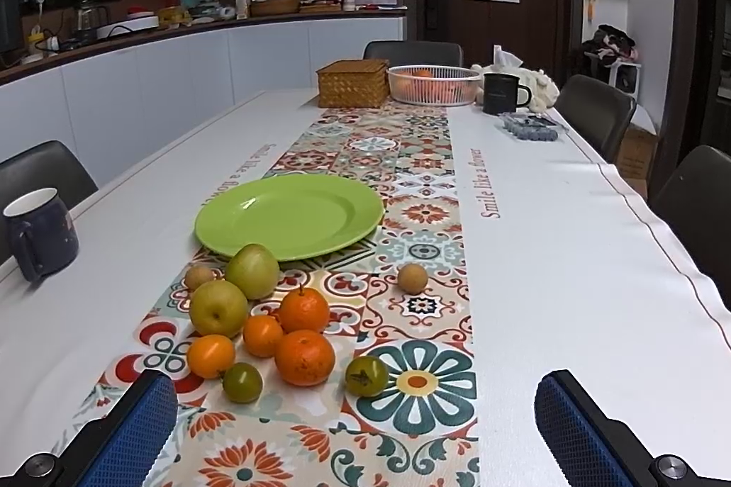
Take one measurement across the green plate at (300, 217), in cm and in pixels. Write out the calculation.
Actual size ≈ 21.9 cm
Edges: (195, 228), (383, 206)
Apparent size = sqrt((383 - 195)^2 + (228 - 206)^2) = 189 px
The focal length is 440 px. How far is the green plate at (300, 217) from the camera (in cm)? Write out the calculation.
Depth = focal length * actual size / apparent size = 440 * 21.9 / 189 = 51.0 cm
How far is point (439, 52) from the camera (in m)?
1.435
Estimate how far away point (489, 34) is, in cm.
223.2
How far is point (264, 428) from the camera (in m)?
0.269
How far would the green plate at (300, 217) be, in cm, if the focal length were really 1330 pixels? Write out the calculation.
Depth = focal length * actual size / apparent size = 1330 * 21.9 / 189 = 154.1 cm
